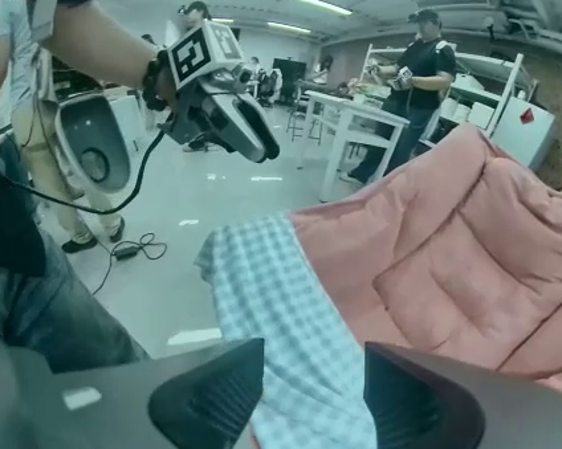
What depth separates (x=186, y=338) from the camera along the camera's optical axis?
72.1 cm

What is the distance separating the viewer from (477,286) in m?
0.286

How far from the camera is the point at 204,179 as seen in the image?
1.750m

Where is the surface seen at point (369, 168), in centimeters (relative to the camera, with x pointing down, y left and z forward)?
(-61.4, -91.9, 196.9)

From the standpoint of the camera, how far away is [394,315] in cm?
38.1

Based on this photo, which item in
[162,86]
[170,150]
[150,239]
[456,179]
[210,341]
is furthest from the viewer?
[170,150]

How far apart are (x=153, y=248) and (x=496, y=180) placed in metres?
1.464

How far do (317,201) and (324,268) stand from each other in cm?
132.0

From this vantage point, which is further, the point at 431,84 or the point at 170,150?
the point at 170,150

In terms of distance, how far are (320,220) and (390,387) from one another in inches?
12.16

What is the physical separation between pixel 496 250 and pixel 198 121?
0.613m

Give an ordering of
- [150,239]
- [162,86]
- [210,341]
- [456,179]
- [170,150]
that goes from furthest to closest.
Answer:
[170,150] → [150,239] → [210,341] → [456,179] → [162,86]

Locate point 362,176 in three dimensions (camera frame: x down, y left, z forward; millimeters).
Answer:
(-539, -873, 2044)

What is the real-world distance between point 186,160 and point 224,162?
0.412 meters

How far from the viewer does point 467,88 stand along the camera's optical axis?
4.904 ft

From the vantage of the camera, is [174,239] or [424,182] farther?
[174,239]

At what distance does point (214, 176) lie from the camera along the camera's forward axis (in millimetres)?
1799

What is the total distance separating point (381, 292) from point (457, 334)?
19.9 cm

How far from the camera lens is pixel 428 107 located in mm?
1303

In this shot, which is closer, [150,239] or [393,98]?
[150,239]

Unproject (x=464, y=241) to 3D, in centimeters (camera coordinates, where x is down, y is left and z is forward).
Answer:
(3.0, -41.3, 33.6)

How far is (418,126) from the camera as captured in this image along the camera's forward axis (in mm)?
1421

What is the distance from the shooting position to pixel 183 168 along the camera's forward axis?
1884 mm
